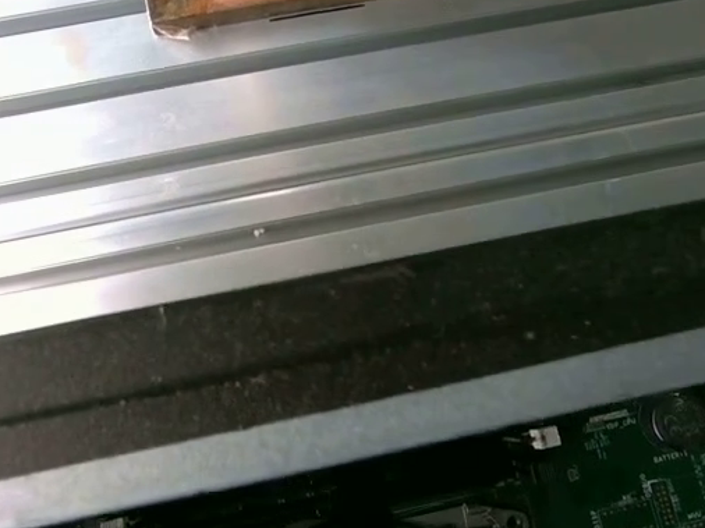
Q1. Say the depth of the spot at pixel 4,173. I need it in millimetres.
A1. 231 mm

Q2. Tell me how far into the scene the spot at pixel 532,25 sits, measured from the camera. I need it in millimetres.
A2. 264 mm

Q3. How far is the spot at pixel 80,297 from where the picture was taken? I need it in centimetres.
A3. 22.6 cm

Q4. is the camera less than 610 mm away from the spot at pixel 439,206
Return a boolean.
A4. true

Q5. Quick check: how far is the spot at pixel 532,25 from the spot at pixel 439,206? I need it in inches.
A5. 3.9 in

